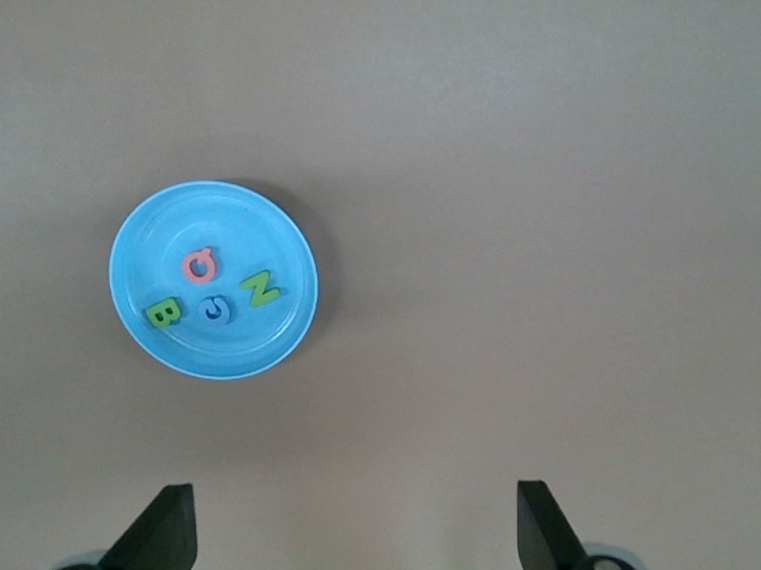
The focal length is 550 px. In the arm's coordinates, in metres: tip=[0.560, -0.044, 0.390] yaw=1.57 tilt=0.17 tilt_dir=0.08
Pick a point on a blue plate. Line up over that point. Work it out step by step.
Blue plate: pixel (212, 266)
Where the gripper would land: (371, 243)
Gap right in the picture ≈ -0.156 m
Gap up in the picture ≈ -0.018 m
Picture right, in the arm's axes = (cos(yaw), sin(yaw)) = (cos(1.57), sin(1.57)) = (0.001, 1.000)
Picture up, in the arm's axes = (-sin(yaw), cos(yaw)) = (-1.000, 0.001)
Move = gap right × picture right + gap up × picture up = -0.156 × (0.001, 1.000) + (-0.018) × (-1.000, 0.001) = (0.018, -0.156) m
New position = tip + move = (0.560, -0.044) + (0.018, -0.156) = (0.578, -0.200) m
Distance to move = √(0.018² + (-0.156)²) = 0.157 m
Already lined up (within 0.02 m)? 0.157 ≥ 0.02, so no
